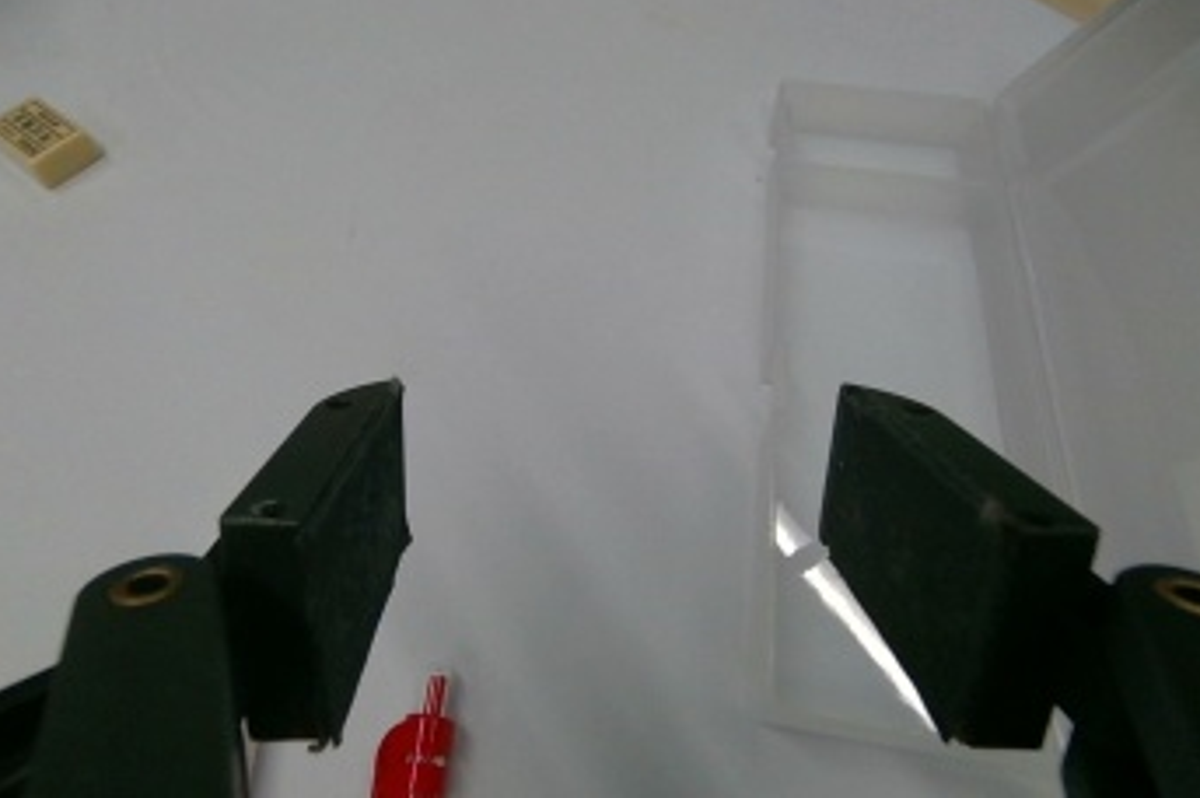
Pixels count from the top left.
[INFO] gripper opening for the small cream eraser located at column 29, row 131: 2.4 cm
